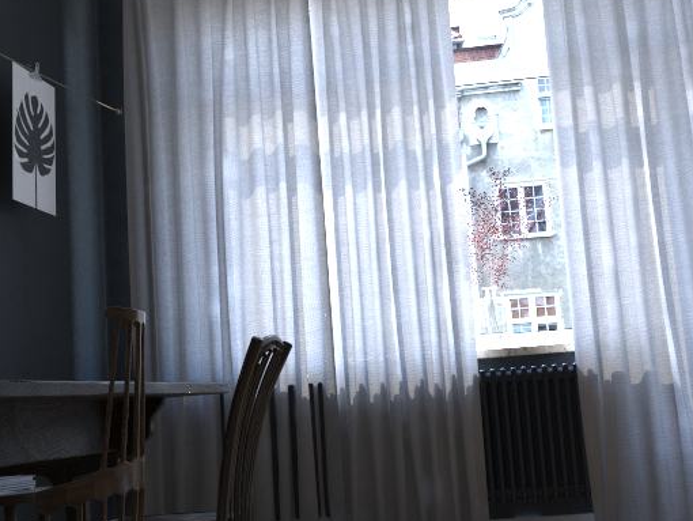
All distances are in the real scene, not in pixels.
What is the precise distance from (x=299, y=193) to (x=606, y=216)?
4.67ft

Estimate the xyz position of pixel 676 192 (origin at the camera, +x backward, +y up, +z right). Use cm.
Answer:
(-531, 30, 147)

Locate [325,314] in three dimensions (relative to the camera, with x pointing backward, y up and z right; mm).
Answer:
(-5533, -246, -95)

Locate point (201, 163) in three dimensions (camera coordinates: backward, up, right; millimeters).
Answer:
(-5738, 460, -687)

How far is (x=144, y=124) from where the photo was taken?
5.80 metres

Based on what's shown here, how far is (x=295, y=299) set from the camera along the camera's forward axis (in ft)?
18.2

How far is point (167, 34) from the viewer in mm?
5823

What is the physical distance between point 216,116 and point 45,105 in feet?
2.90

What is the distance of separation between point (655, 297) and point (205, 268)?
2058 millimetres

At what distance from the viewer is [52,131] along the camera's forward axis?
5.20 metres

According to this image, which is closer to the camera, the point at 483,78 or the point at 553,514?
the point at 553,514

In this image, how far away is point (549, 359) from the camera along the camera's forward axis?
5.51 metres

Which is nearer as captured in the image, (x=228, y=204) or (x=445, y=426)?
(x=445, y=426)

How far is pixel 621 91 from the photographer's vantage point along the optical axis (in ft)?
17.7

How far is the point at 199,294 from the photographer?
5.66 meters

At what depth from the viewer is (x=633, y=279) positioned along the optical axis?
5.31 m

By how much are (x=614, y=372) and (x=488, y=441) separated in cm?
64

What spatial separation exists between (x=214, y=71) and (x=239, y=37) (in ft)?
0.67

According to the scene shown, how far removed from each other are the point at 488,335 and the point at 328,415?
2.68 feet

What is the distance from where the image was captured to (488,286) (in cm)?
581
